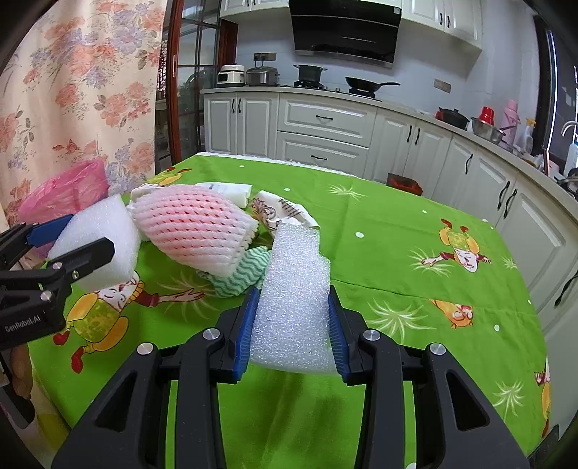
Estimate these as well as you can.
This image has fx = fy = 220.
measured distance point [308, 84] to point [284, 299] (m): 1.92
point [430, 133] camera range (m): 1.22
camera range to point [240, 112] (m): 1.63
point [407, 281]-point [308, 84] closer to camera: point [407, 281]
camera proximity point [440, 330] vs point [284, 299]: point [284, 299]
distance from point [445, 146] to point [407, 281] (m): 1.55
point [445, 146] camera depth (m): 1.22
